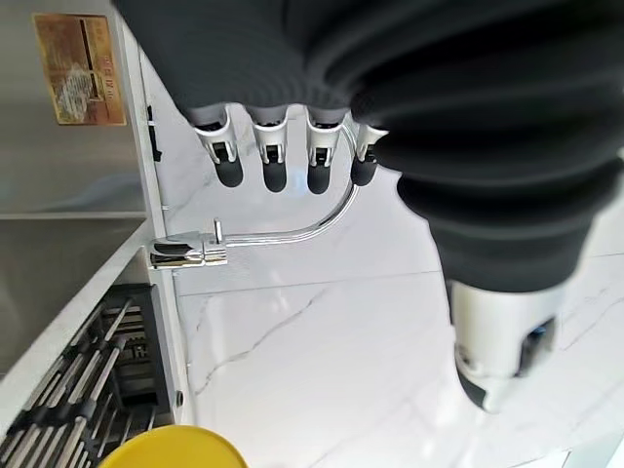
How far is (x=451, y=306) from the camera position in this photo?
110 mm

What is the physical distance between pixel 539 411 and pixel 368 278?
861mm

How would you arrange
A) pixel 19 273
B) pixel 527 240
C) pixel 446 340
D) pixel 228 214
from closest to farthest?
pixel 527 240 < pixel 19 273 < pixel 228 214 < pixel 446 340

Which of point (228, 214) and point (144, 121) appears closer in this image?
point (144, 121)

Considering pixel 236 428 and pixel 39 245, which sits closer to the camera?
pixel 39 245

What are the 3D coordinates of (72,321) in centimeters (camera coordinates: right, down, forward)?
(-14.7, 4.3, 18.3)

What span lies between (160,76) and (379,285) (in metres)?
0.654

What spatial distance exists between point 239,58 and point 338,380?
2.618 feet

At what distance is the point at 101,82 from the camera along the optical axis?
0.362 metres

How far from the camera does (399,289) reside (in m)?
0.715

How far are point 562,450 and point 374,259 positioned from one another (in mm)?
1214

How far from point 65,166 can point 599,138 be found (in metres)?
0.495

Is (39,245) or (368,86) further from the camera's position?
(39,245)

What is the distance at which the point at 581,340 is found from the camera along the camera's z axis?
3.021ft

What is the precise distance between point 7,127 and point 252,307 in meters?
0.451

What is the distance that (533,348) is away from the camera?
101 millimetres

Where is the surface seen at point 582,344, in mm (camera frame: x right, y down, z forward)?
(811, 290, 928)

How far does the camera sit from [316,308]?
680 millimetres

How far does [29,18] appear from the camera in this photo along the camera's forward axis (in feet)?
1.061

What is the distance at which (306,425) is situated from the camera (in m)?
0.800

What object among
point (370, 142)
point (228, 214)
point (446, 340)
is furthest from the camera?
point (446, 340)

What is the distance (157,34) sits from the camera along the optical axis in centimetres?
6.9

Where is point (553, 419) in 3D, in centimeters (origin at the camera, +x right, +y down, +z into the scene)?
(82.1, 59.2, 105.4)
